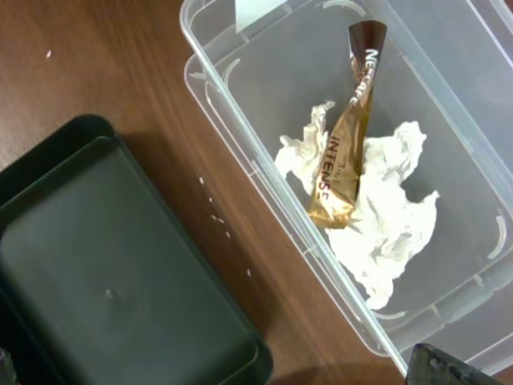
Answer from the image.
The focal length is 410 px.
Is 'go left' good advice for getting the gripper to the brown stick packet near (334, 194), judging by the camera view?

no

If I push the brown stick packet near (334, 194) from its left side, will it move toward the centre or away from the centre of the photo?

away from the centre

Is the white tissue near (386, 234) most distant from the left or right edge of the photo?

left

